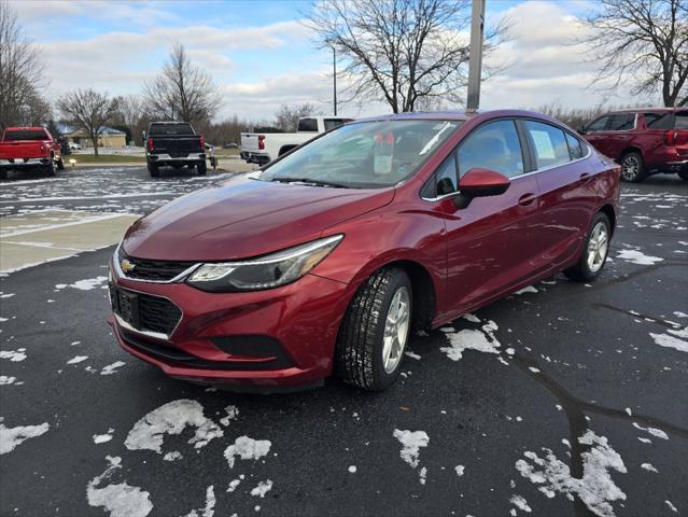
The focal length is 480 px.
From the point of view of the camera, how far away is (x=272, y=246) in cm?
218

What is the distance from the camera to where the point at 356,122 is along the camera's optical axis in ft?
13.0

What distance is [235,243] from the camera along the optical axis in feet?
7.25

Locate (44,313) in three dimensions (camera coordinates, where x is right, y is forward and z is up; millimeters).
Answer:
(-2379, 3834, -441)

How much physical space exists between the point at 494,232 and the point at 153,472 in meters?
2.37

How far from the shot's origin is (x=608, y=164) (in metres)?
4.70

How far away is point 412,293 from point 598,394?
1.14 meters

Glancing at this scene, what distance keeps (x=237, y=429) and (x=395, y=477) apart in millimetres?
801

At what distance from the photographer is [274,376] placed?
2174mm

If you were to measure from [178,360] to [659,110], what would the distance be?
13.8 metres

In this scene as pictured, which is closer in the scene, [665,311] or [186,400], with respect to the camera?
[186,400]

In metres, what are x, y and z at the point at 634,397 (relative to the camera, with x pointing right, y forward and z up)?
(1.57, 2.61, -0.75)

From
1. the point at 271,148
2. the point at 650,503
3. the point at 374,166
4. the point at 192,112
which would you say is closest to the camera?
the point at 650,503

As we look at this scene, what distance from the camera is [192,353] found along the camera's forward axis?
2.20 meters

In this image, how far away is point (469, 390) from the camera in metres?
2.69

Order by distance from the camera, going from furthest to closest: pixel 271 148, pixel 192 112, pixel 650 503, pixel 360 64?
pixel 192 112 > pixel 360 64 > pixel 271 148 > pixel 650 503

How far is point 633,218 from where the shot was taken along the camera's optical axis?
26.7ft

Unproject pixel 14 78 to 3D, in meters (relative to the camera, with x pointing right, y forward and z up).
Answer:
(-16.81, 24.61, 9.20)

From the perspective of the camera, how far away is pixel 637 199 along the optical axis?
10.3 meters

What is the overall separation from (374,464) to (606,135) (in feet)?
45.3

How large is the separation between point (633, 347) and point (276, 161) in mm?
2877

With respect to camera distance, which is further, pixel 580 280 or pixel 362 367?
pixel 580 280
